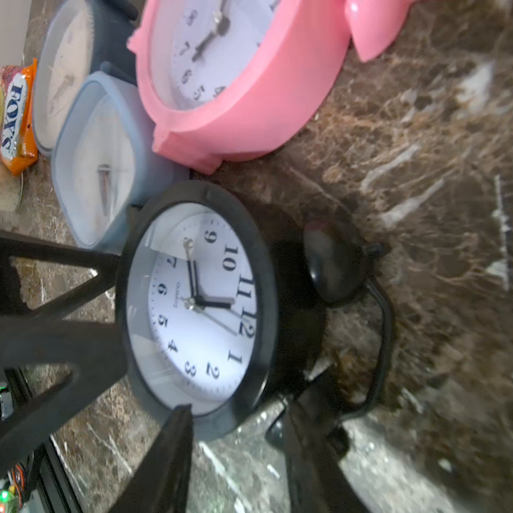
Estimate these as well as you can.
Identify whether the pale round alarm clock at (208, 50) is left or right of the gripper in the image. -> left
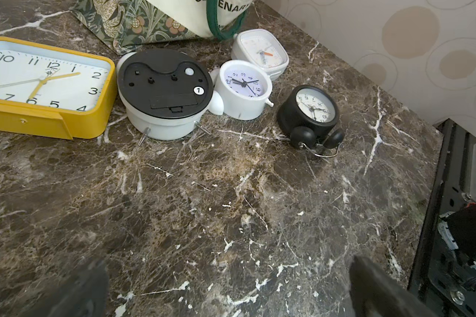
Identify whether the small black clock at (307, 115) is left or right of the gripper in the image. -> right
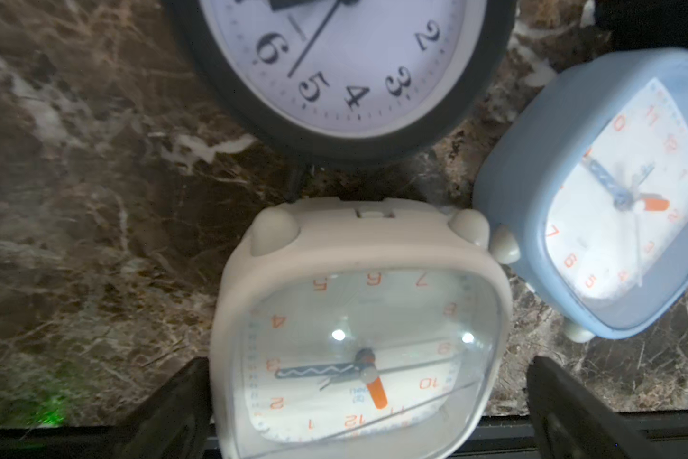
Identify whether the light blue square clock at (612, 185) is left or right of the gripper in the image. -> right
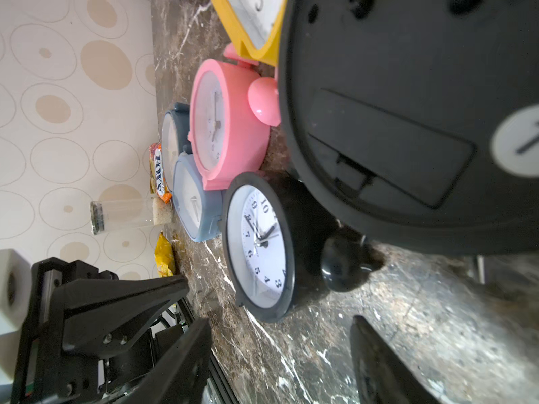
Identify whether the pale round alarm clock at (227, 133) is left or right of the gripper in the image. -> left
